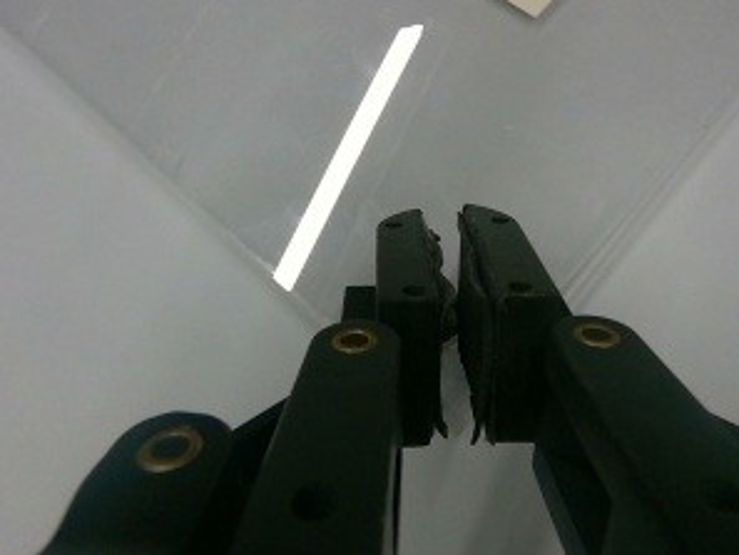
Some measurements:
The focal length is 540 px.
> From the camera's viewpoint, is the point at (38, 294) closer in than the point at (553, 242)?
no
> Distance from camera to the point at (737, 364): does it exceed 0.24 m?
no
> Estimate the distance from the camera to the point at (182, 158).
roughly 0.14 m
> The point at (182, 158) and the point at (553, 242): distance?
roughly 0.09 m
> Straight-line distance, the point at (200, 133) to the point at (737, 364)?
roughly 0.13 m
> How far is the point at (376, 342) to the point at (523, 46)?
roughly 0.09 m
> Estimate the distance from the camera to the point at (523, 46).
roughly 0.13 m
